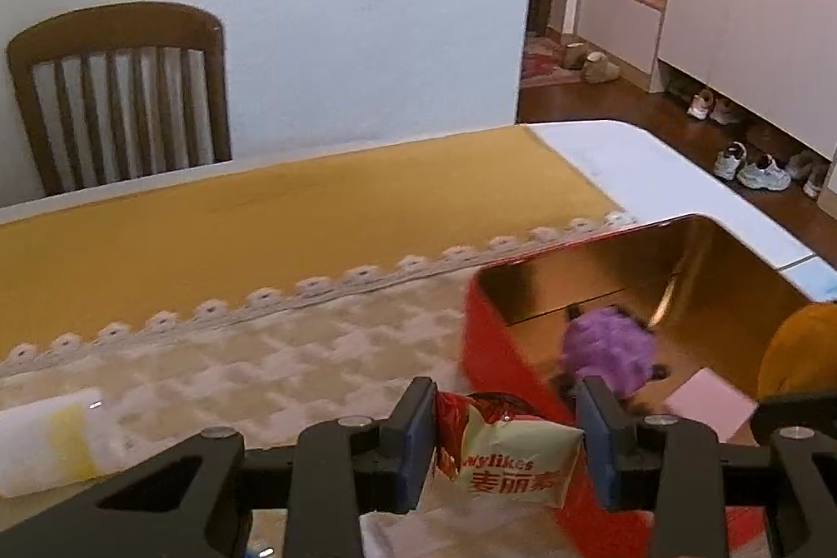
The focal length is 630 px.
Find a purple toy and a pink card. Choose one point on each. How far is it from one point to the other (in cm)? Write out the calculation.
Purple toy: pixel (608, 341), depth: about 31.6 cm
Pink card: pixel (710, 400), depth: about 32.9 cm
Offset across the image: about 7.3 cm
Depth offset = 32.9 - 31.6 = 1.3 cm
Total distance = sqrt(offset across the image^2 + depth offset^2) = sqrt(7.3^2 + 1.3^2) = 7.4 cm
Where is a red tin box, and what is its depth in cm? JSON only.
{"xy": [506, 344], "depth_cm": 29.4}
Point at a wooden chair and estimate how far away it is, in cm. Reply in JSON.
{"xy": [121, 94], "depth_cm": 95.7}
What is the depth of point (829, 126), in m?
1.960
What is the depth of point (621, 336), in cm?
31.7
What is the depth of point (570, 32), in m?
3.103
